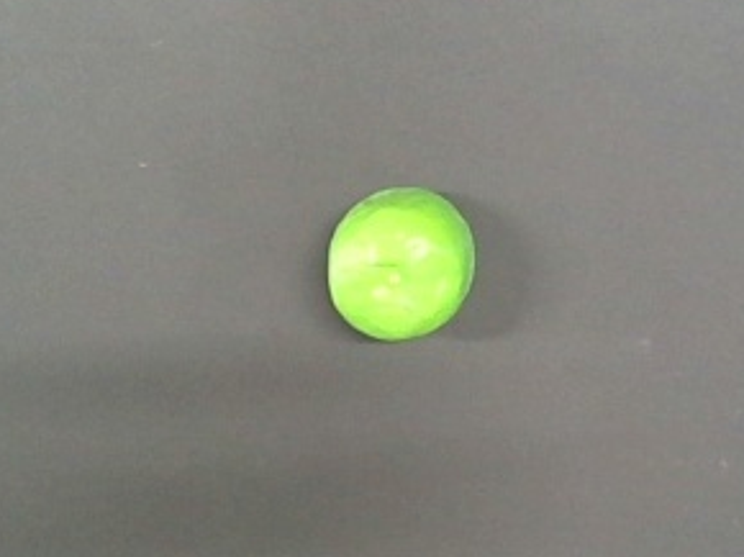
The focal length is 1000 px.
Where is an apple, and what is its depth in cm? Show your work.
Location: (401, 260)
Endpoints: (401, 188), (401, 340)
Apparent size = 340 − 188 = 152 px
True size ≈ 7.5 cm
Depth = focal length × true size ÷ apparent size = 1000 × 7.5 ÷ 152 = 49.3 cm
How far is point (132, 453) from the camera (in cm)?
58.0
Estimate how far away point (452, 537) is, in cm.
58.8
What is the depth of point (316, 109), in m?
0.526
